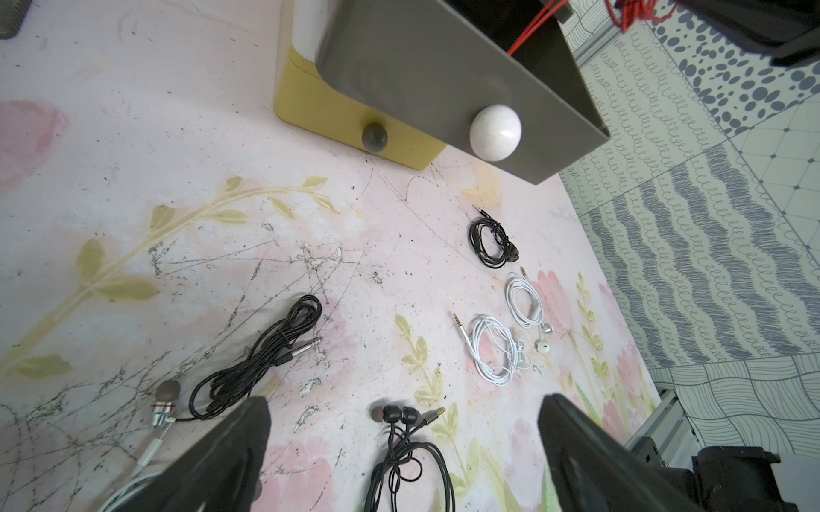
> Hey, how wide's the white knob at (496, 123)?
A) 50 mm B) 28 mm
B
